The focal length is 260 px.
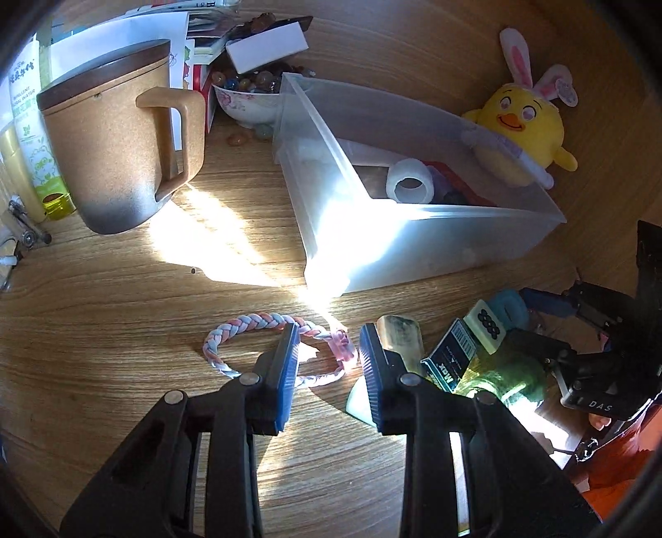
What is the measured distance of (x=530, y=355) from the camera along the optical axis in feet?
0.41

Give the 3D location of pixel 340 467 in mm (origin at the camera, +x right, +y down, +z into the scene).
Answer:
(5, 96, 95)

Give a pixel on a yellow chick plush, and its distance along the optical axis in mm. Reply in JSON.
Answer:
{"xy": [521, 128], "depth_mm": 246}

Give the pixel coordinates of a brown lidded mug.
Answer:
(116, 137)

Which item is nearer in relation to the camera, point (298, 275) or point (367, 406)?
point (367, 406)

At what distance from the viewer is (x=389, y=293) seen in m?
0.16

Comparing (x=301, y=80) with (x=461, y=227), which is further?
(x=301, y=80)

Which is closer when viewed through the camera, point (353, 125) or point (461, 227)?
point (461, 227)

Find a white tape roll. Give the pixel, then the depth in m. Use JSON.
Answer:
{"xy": [410, 182], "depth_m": 0.191}

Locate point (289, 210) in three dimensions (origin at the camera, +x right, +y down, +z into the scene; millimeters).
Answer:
(-30, -41, 178)

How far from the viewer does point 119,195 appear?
106 mm

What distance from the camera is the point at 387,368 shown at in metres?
0.08

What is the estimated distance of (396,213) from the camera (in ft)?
0.29

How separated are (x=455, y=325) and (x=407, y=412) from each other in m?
0.10

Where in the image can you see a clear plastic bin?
(414,244)

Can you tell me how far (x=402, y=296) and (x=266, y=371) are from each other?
4.23 inches

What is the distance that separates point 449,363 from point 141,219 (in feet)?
0.69

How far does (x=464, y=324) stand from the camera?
0.15 meters

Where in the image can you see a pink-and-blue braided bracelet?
(244,327)

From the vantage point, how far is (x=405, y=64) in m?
0.26

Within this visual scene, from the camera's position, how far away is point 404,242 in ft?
0.36

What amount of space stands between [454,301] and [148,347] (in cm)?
19.8
